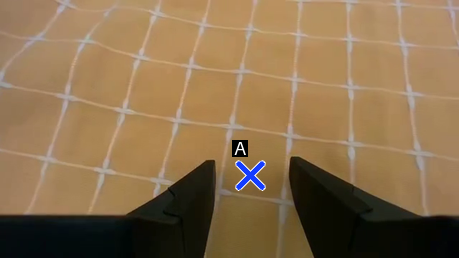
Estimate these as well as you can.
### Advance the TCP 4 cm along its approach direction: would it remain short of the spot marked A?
No

